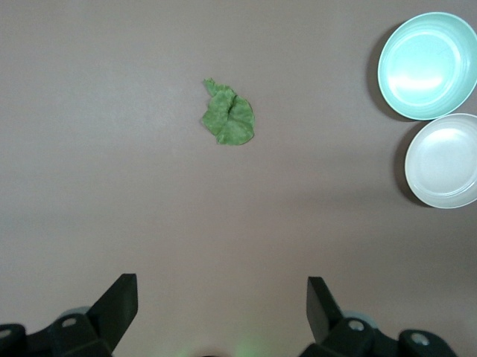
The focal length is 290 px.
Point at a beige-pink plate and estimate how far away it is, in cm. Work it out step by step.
Pixel: (445, 161)
Edges: (440, 118), (440, 208)
Apparent span = 208 - 118 = 90 px
Real span ~ 18.9 cm
Depth = focal length * real span / apparent span = 290 * 18.9 / 90 = 60.9 cm
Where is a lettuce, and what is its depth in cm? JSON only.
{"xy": [229, 120], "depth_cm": 59.0}
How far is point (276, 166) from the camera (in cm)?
62.0
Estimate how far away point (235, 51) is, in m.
0.577
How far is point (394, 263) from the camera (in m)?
0.659
